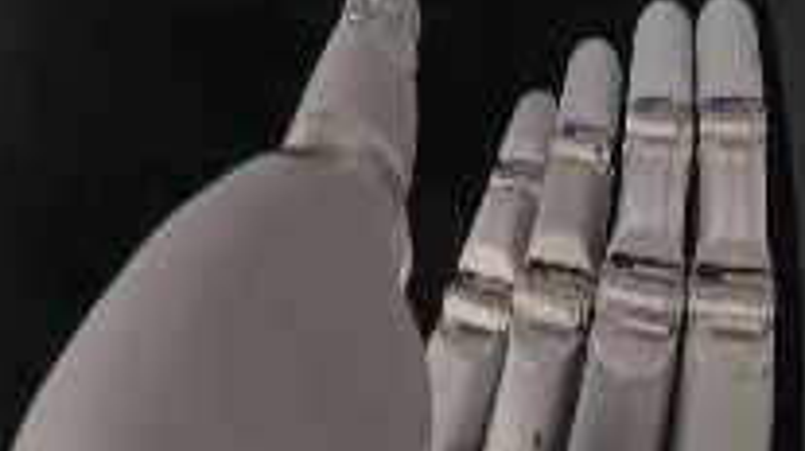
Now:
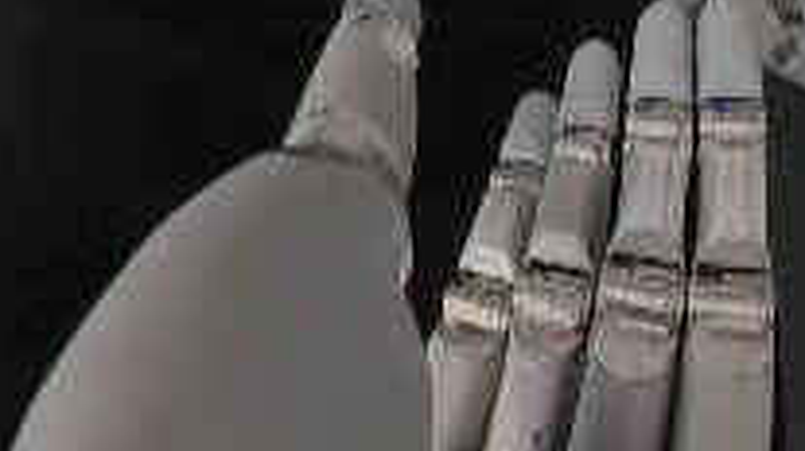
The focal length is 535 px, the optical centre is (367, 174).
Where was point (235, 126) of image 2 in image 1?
[266, 44]
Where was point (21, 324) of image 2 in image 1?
[53, 240]
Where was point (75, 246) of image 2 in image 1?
[107, 163]
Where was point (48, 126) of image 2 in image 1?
[79, 46]
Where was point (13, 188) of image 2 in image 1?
[44, 108]
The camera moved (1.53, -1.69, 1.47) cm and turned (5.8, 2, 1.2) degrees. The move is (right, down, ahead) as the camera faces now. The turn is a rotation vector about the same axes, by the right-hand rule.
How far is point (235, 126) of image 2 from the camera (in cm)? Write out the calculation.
Same point in image 1: (266, 44)
Lens distortion: too large to triangulate
Depth by eye ≈ 82.8 cm
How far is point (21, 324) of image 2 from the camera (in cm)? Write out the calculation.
Same point in image 1: (53, 240)
Lens distortion: too large to triangulate
Depth by eye ≈ 72.8 cm
